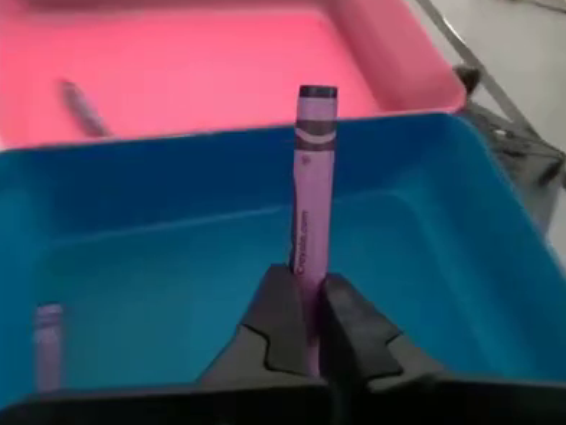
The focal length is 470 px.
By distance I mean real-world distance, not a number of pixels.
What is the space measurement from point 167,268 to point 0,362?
0.097 metres

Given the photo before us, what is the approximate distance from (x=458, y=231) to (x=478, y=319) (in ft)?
0.171

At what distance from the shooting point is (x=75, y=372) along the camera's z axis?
219 millimetres

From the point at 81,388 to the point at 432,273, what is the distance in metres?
0.208

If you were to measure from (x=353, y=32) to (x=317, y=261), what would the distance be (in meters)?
0.326

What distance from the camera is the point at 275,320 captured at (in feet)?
0.255

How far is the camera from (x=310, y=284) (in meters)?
0.099

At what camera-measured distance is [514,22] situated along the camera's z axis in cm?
229.3

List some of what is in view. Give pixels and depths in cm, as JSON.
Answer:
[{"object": "purple crayon", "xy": [306, 185], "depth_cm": 10.2}, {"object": "blue tray", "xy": [490, 257], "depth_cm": 26.5}]

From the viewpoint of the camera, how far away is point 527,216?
0.796ft

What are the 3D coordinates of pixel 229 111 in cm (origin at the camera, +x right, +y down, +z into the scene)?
(-3.9, -7.3, 34.0)

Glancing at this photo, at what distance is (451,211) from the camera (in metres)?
0.287

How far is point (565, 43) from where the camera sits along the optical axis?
7.465 ft

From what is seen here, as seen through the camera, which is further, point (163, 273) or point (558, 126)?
point (558, 126)

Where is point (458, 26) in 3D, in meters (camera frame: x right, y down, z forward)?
(0.799, -0.847, 2.161)

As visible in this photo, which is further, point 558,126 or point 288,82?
point 558,126

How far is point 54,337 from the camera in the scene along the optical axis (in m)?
0.223

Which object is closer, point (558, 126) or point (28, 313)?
point (28, 313)
